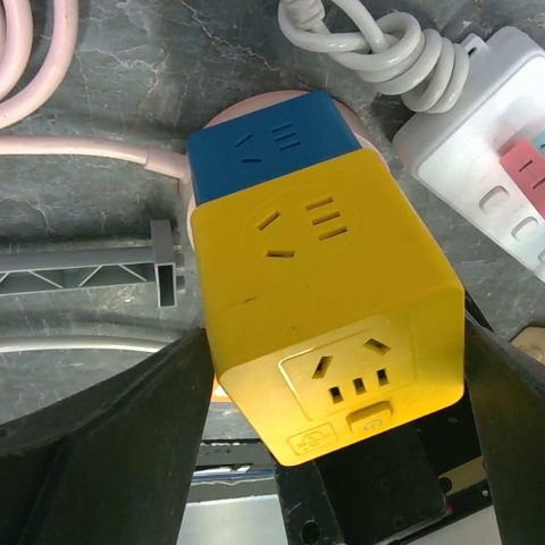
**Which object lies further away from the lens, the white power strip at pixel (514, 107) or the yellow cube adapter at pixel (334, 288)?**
the white power strip

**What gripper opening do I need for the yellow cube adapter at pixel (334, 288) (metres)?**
0.059 metres

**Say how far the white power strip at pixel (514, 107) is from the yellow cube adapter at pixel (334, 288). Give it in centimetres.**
15.8 centimetres

